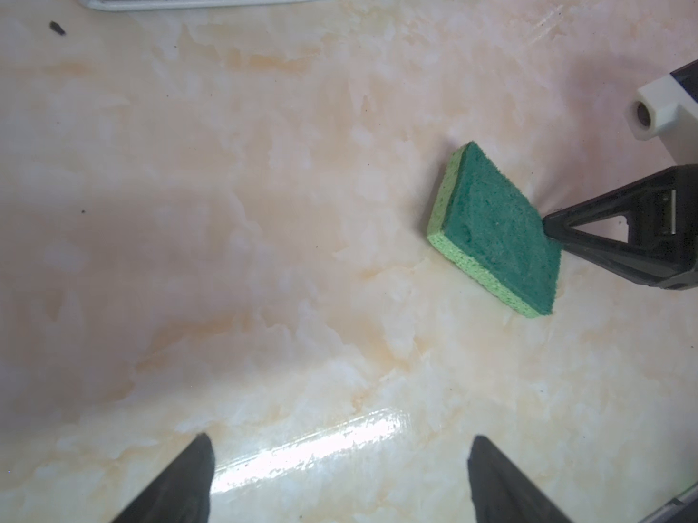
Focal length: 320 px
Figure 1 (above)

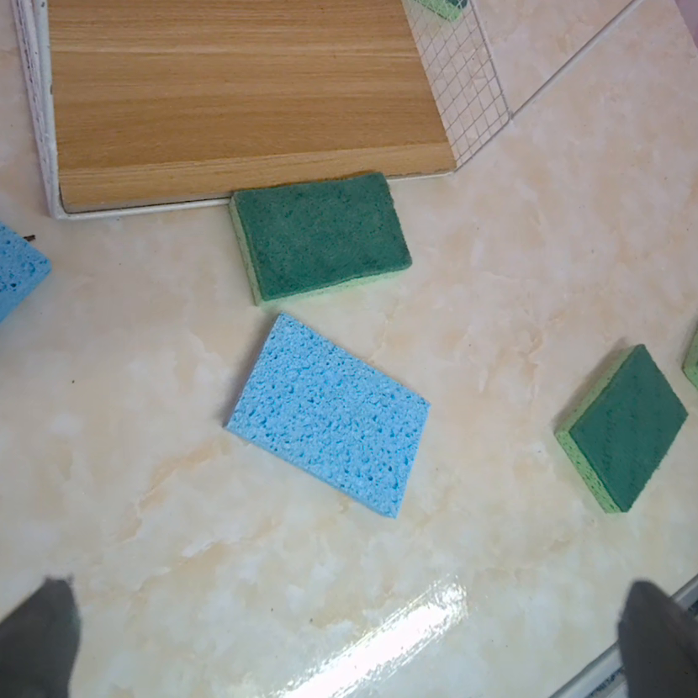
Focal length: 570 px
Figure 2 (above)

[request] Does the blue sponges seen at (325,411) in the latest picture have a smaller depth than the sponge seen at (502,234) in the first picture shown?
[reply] No
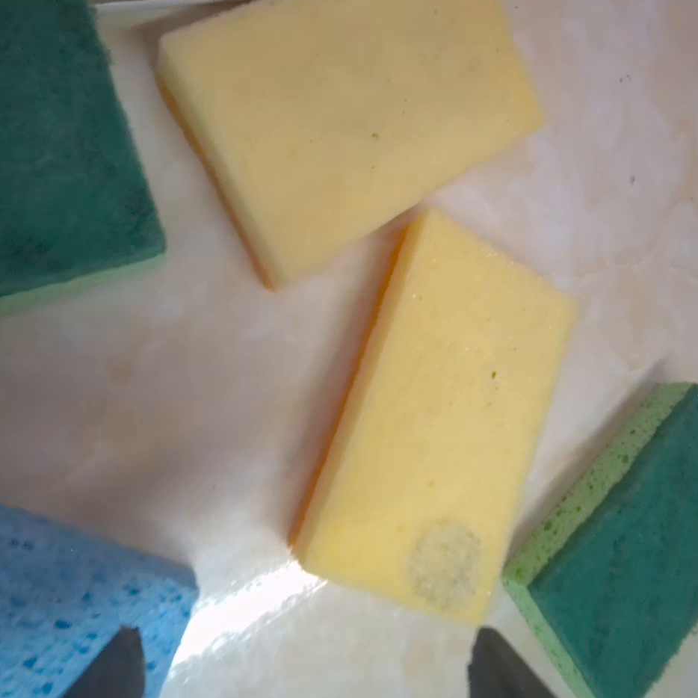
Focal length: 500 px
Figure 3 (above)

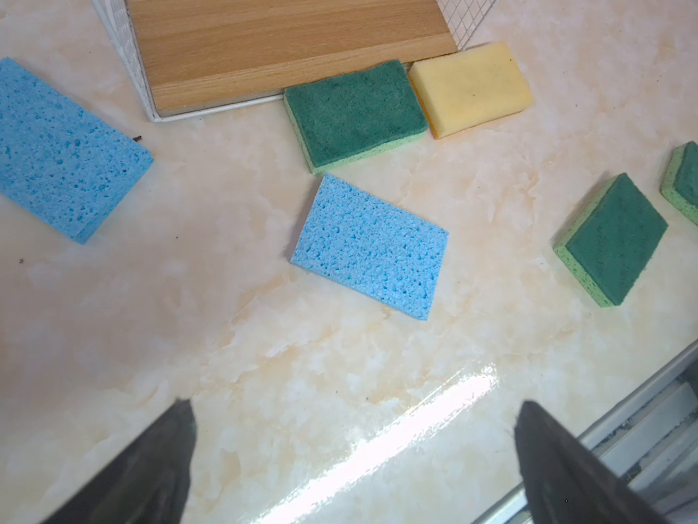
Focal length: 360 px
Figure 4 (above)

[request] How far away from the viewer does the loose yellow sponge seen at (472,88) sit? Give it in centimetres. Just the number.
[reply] 35.0
